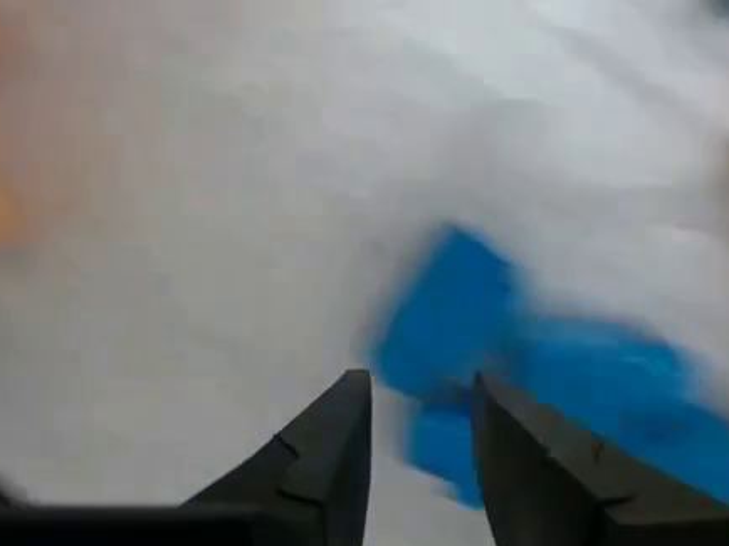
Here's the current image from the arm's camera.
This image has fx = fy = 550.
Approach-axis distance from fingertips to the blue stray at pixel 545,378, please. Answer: about 6.2 cm
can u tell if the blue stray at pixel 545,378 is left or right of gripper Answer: right
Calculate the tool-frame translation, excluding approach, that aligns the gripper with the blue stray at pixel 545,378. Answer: right 4.5 cm and down 3.0 cm
